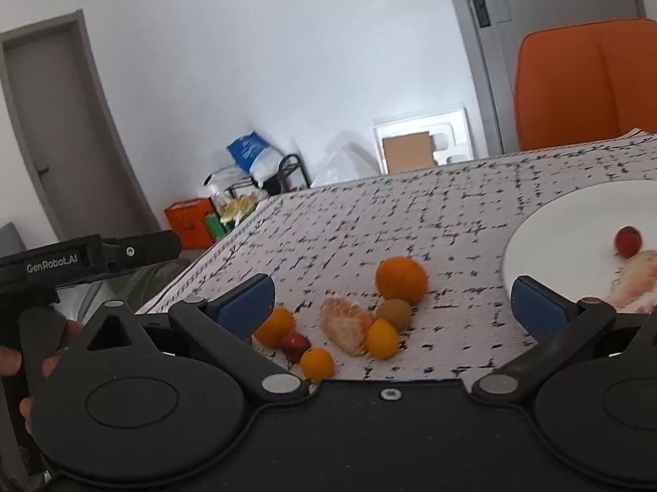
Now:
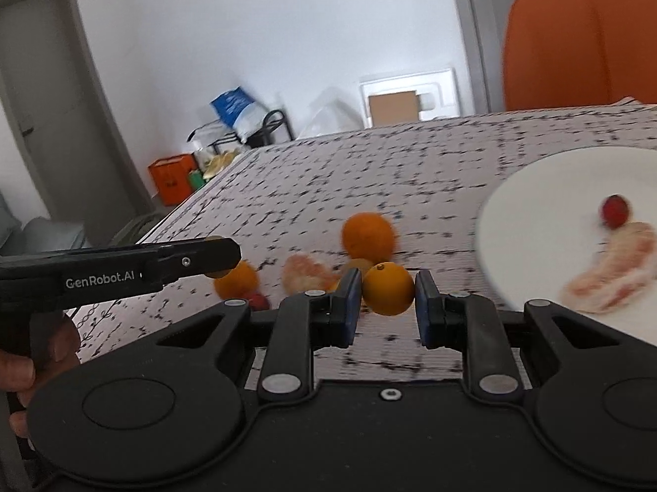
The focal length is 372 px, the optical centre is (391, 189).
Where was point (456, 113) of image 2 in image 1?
[469, 152]
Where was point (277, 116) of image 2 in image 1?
[293, 160]
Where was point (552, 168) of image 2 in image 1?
[568, 206]
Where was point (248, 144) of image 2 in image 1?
[264, 189]
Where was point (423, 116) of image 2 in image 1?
[437, 156]
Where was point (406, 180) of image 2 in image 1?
[431, 223]
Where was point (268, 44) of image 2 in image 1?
[281, 89]
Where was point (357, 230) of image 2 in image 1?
[390, 273]
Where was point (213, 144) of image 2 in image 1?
[229, 189]
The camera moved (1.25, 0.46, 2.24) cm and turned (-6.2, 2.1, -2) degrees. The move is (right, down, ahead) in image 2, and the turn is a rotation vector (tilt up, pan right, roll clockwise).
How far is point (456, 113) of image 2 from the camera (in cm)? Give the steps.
Same point in image 1: (469, 152)
Lens distortion: small
With the camera's turn undone = (469, 152) rotated by (6.2, -2.1, 2) degrees = (458, 114)
Shift in x = 458 - 456 = 2 px, too small to triangulate
Depth ≈ 172.9 cm
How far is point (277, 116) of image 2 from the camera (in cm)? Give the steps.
Same point in image 1: (293, 160)
Lens distortion: small
With the camera's turn undone = (293, 160) rotated by (6.2, -2.1, 2) degrees = (278, 115)
Shift in x = 278 - 277 = 1 px, too small to triangulate
Depth ≈ 199.1 cm
